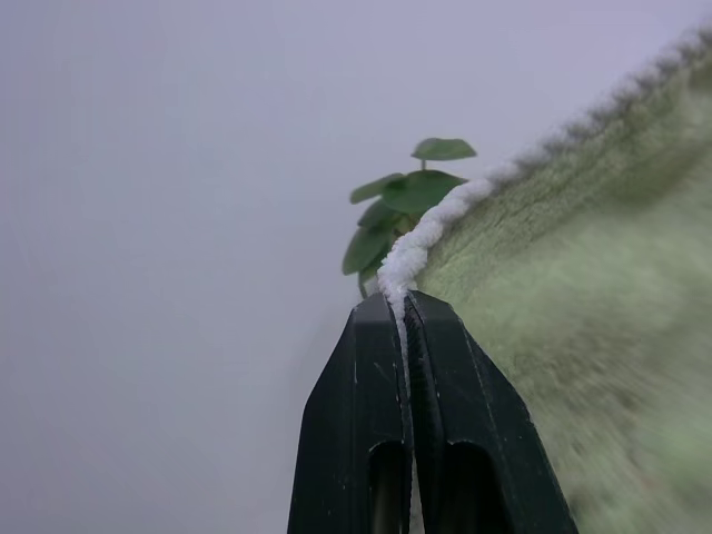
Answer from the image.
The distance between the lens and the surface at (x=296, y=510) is 5.7 cm.
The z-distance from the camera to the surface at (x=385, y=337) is 7.8 cm.
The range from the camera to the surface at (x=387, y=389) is 6.9 cm.
